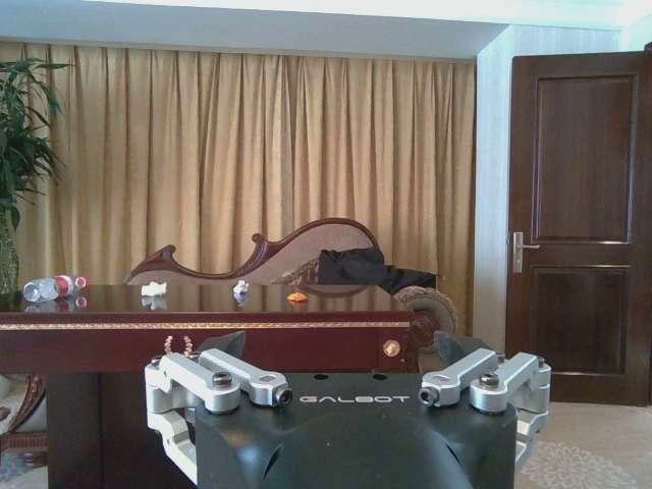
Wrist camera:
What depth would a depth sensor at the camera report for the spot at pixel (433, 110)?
3.18 meters.
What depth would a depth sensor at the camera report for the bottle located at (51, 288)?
1.09 meters.
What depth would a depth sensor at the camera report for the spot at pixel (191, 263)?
3.03 meters.
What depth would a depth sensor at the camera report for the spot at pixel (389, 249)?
3.19 meters.
